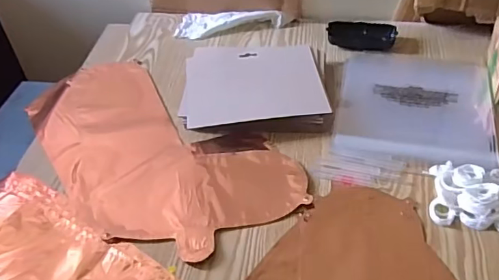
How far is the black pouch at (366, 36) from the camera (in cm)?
78.9
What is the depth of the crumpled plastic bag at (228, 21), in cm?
84.6
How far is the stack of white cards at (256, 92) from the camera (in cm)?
71.1
